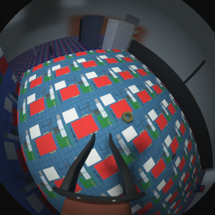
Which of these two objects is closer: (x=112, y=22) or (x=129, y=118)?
(x=129, y=118)

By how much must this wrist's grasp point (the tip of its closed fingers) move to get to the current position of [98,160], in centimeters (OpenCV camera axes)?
(-1.6, 10.6, 4.9)

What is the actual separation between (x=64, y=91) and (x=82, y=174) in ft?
1.03

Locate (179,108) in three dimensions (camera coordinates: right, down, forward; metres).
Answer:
(0.519, 0.007, 0.423)

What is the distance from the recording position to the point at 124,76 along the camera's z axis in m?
0.42

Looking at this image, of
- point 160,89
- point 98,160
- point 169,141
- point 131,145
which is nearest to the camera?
point 98,160

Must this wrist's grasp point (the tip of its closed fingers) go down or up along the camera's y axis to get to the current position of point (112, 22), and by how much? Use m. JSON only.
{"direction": "up", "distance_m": 1.647}

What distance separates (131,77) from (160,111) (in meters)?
0.25

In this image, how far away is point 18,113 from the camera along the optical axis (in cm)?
20.2

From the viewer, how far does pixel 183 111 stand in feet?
1.47

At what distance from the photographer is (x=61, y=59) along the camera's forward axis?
399 millimetres

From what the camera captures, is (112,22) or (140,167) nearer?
(140,167)

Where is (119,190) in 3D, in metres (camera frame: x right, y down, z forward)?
(0.041, 0.281, 0.169)

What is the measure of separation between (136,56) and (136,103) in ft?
1.88

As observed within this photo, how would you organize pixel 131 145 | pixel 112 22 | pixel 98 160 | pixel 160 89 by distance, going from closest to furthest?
pixel 98 160
pixel 131 145
pixel 160 89
pixel 112 22

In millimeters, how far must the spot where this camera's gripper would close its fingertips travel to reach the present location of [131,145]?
153

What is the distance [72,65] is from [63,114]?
0.29 m

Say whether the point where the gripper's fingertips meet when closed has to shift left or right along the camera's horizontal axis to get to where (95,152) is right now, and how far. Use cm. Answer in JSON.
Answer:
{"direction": "left", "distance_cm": 2.6}

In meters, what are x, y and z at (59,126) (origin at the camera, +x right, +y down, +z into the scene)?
(-0.159, 0.065, 0.235)

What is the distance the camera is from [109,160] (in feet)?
0.72

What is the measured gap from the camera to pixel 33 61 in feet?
4.54

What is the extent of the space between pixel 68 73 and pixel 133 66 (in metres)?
0.42

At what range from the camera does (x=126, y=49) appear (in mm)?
1548

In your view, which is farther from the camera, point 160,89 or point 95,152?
point 160,89

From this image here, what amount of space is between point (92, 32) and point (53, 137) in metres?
2.52

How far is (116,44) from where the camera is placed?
4.228ft

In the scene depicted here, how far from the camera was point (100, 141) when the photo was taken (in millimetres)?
243
